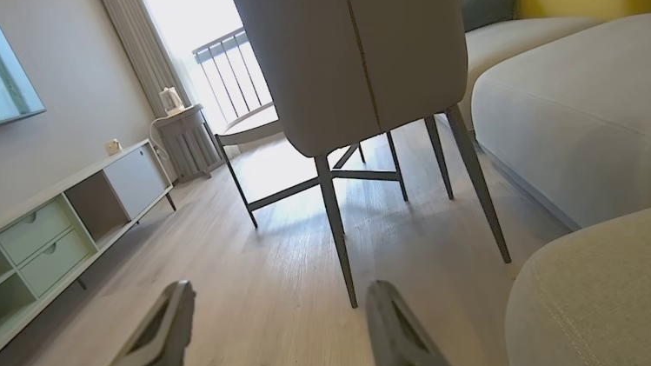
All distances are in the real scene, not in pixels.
distance the point at (375, 161) to the point at (383, 254) - 0.83 metres
distance the point at (74, 309) to the point at (322, 132) - 1.63 metres
distance the point at (534, 25) to the point at (581, 87) - 1.24 metres
closest to lens, the point at (375, 161) or the point at (608, 99) - the point at (608, 99)
the point at (322, 132) compared to the point at (383, 254), nearer - the point at (322, 132)
lens-to-point at (581, 87) distance - 1.00 metres
